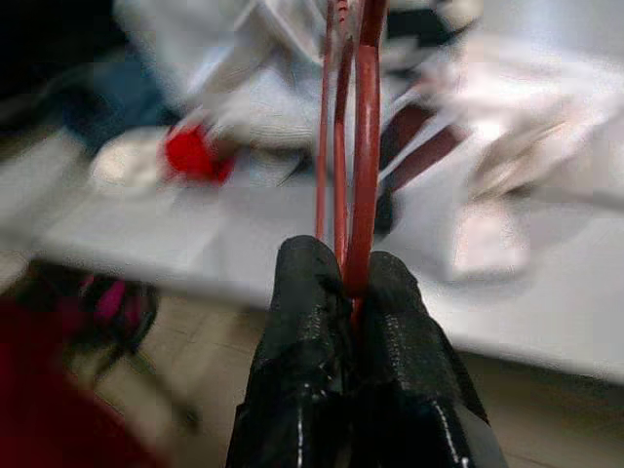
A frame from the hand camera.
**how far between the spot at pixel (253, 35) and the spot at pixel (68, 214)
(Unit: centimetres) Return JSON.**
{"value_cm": 28.3}

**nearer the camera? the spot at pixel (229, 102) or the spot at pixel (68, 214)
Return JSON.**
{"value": "spot at pixel (229, 102)"}

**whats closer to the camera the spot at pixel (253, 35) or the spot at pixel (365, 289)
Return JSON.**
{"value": "spot at pixel (365, 289)"}

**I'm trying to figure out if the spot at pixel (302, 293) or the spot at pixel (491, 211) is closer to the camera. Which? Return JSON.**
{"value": "spot at pixel (302, 293)"}

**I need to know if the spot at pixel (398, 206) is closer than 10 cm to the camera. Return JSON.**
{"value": false}

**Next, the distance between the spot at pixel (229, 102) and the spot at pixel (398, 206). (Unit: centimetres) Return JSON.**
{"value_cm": 15.4}

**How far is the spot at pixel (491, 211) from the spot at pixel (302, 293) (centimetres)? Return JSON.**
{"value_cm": 20.3}

